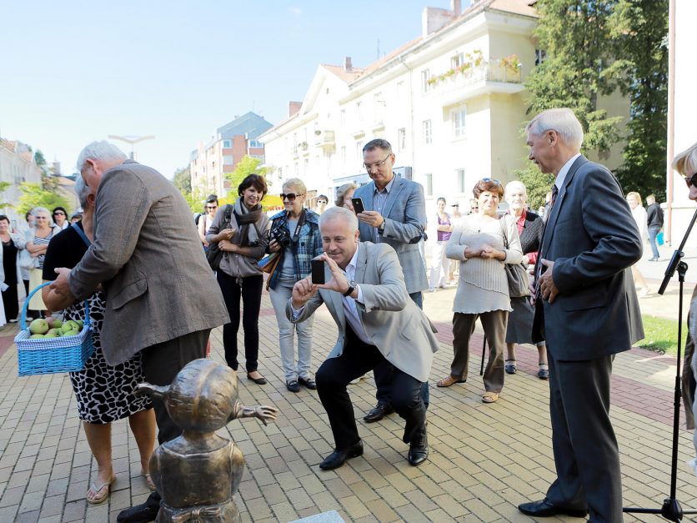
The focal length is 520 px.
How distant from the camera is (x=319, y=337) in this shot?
8199 millimetres

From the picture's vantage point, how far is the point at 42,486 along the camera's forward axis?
12.2 feet

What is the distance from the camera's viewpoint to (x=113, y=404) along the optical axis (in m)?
3.31

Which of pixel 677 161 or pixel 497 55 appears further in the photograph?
pixel 497 55

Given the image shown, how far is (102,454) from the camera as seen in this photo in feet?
11.6

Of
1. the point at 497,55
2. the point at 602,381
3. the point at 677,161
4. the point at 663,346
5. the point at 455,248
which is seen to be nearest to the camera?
the point at 677,161

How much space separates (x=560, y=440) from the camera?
293 cm

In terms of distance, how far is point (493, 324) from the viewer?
16.4 ft

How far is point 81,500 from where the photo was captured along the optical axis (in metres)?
3.50

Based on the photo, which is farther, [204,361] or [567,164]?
[567,164]

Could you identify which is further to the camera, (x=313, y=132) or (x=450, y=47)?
(x=313, y=132)

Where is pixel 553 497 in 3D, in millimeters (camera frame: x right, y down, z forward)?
(1195, 1377, 2970)

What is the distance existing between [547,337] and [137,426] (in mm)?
2695

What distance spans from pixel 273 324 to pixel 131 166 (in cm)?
669

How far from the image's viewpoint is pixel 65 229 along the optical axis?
3197 millimetres

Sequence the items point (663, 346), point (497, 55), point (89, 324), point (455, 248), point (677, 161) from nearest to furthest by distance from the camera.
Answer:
point (677, 161), point (89, 324), point (455, 248), point (663, 346), point (497, 55)

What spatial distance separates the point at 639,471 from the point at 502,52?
2726cm

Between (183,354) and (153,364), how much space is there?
163mm

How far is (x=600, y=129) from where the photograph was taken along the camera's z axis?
84.6ft

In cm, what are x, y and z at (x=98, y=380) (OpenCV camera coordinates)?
(-156, 75, 327)

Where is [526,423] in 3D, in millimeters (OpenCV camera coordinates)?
(1536, 1396, 4397)

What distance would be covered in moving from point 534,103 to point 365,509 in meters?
27.1

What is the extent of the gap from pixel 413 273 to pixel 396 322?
0.96 metres
